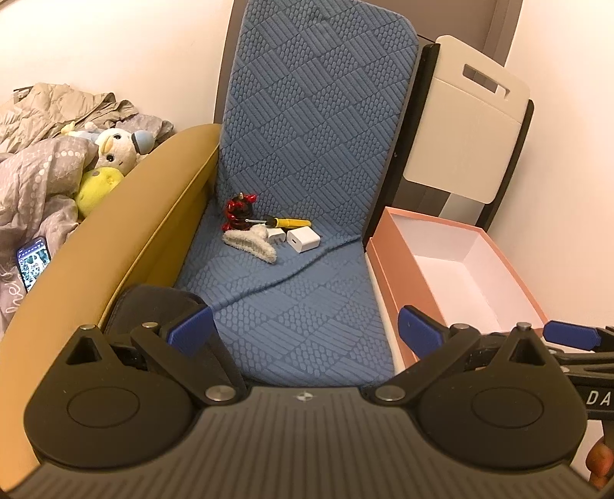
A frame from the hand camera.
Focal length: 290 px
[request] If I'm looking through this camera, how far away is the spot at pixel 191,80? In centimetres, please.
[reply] 85.2 cm
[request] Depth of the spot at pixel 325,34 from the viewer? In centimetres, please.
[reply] 45.4 cm
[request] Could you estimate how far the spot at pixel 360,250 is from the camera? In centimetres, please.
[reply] 67.9 cm
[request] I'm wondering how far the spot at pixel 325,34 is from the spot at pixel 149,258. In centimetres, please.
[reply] 50.5 cm
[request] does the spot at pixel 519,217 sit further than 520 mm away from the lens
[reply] Yes
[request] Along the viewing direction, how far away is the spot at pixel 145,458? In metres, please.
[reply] 0.036 m
